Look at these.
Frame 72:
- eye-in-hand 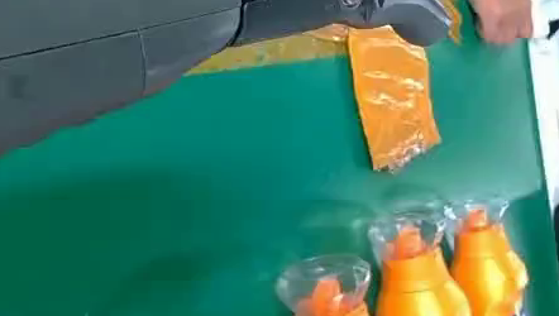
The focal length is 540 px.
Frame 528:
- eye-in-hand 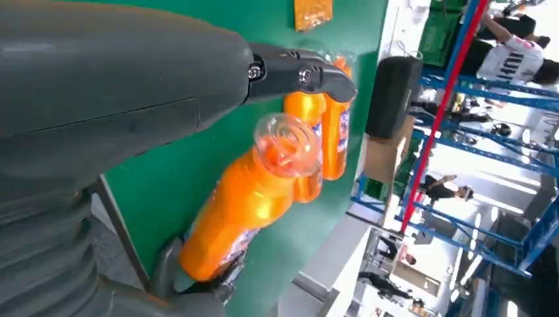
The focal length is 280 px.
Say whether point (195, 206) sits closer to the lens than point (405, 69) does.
Yep.
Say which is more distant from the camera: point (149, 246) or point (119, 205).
That's point (149, 246).
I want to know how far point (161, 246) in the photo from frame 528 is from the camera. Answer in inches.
It's about 13.8in away.
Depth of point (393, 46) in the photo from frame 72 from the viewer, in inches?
That's 18.2in.
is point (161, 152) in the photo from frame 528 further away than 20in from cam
Nope.
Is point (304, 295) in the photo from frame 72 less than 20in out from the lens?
Yep.
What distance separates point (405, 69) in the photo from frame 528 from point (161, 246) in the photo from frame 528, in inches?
I get 30.2in.
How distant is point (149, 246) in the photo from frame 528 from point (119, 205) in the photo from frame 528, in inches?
Looks like 2.8in.
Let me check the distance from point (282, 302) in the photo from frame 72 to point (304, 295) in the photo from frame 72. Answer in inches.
Around 0.9in.
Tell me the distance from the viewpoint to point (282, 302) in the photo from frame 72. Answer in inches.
Roughly 13.2in.
